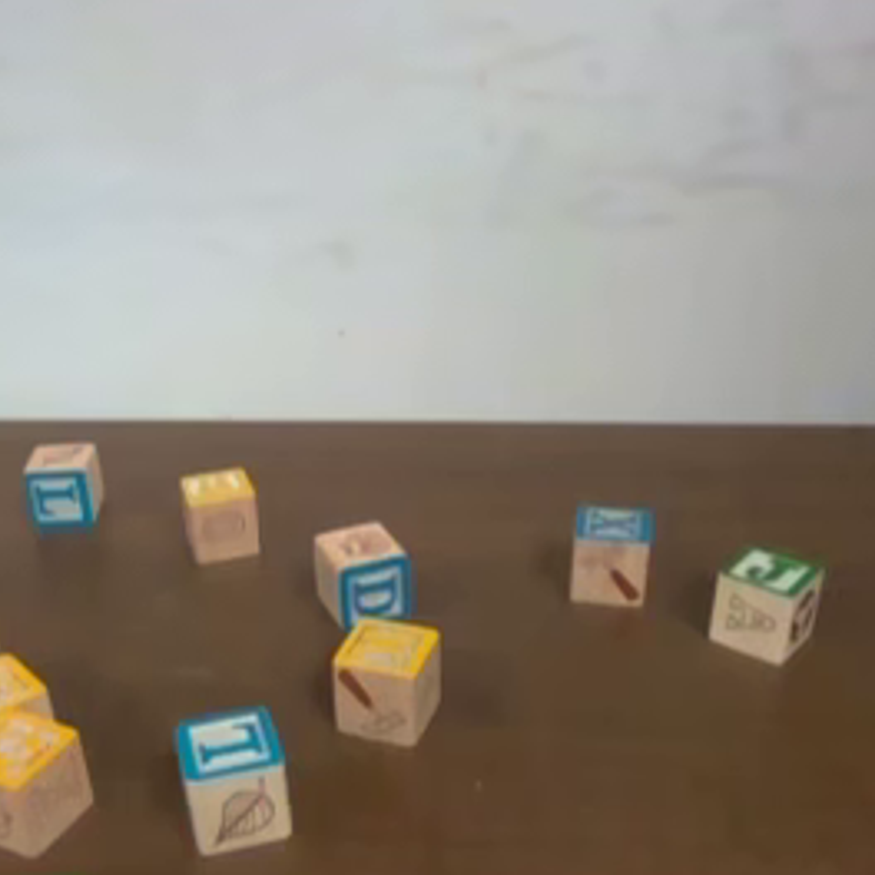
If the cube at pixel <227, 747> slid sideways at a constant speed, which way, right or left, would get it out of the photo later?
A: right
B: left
A
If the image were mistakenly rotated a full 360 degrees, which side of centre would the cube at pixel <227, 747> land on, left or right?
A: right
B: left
B
